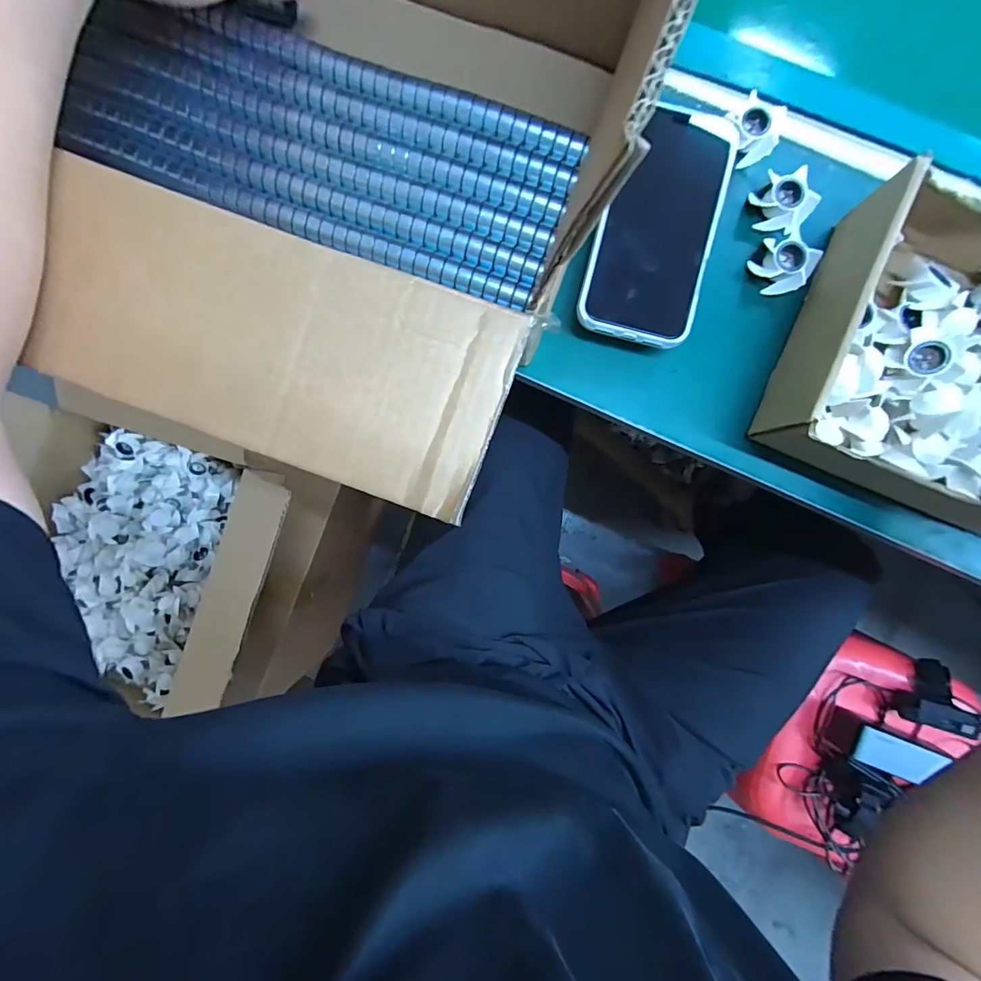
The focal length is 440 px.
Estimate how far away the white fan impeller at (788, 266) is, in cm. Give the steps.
Edges: (746, 264), (818, 264)
Real size across the line of sight ≈ 5.5 cm
Apparent size = 818 − 746 = 72 px
Distance = focal length × real size / apparent size = 440 × 5.5 / 72 = 33.6 cm
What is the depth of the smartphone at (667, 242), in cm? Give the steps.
Edges: (685, 111), (624, 341)
Real size across the line of sight ≈ 17.2 cm
Apparent size = √((685 − 624)² + (341 − 111)²) = 238 px
Distance = focal length × real size / apparent size = 440 × 17.2 / 238 = 31.8 cm
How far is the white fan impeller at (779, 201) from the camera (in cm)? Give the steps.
Edges: (747, 199), (820, 199)
Real size across the line of sight ≈ 5.6 cm
Apparent size = 820 − 747 = 73 px
Distance = focal length × real size / apparent size = 440 × 5.6 / 73 = 33.8 cm
